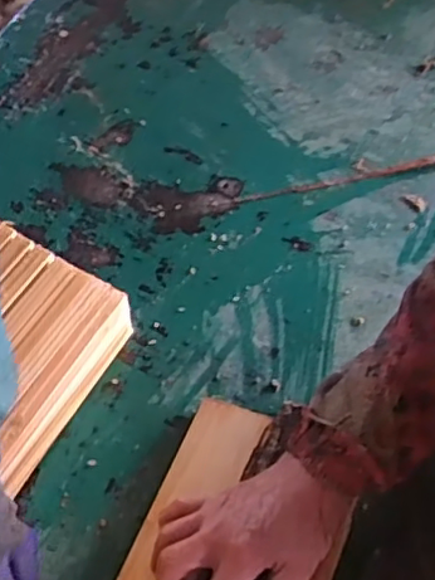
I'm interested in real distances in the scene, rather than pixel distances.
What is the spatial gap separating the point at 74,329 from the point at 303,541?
260 millimetres

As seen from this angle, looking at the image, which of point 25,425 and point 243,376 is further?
point 243,376

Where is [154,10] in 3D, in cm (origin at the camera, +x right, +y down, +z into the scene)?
(-8.2, -35.7, 91.0)

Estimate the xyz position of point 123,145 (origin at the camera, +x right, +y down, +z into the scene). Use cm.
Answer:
(-10.8, -16.6, 81.2)

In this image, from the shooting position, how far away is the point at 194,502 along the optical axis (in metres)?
0.542

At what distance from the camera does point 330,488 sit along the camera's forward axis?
495mm

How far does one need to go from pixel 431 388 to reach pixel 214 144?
1.383ft

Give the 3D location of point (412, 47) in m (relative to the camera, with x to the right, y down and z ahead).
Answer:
(0.238, -0.296, 0.885)

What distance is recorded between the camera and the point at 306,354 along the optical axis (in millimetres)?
682

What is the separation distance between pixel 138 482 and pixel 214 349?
145mm

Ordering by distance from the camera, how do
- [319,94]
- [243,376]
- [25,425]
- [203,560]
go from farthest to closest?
[319,94]
[243,376]
[25,425]
[203,560]

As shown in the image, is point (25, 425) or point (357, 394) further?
point (25, 425)

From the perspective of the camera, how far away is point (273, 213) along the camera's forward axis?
0.767 m

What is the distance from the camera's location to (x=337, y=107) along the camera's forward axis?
83.4 centimetres

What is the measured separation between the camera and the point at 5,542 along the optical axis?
471 mm

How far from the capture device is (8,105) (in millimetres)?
847

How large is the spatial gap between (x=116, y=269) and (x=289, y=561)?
0.357 m

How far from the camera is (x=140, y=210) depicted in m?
0.770

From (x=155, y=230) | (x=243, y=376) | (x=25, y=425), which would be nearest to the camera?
(x=25, y=425)

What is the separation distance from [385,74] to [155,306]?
0.404 metres

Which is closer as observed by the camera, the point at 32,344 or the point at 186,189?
the point at 32,344

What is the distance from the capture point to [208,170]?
79.6cm

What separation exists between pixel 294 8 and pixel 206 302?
1.426 feet
